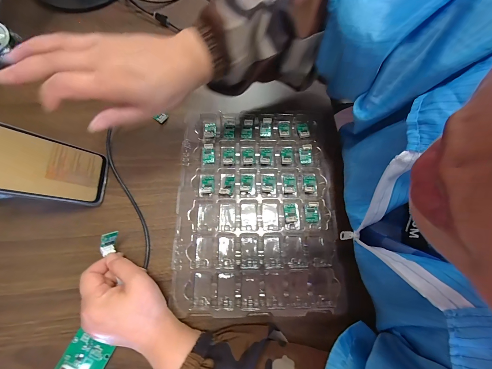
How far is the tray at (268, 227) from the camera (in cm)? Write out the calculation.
Opposite edges: (257, 112), (257, 315)
Real span ≈ 28.3 cm
Span in pixels = 315 - 112 = 203 px
Focal length ≈ 220 px
Depth = focal length * real span / span in pixels = 220 * 28.3 / 203 = 30.7 cm
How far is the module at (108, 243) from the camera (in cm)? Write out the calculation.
Opposite edges: (109, 232), (106, 255)
Real span ≈ 2.8 cm
Span in pixels = sqrt((109 - 106)^2 + (255 - 232)^2) = 23 px
Depth = focal length * real span / span in pixels = 220 * 2.8 / 23 = 26.8 cm
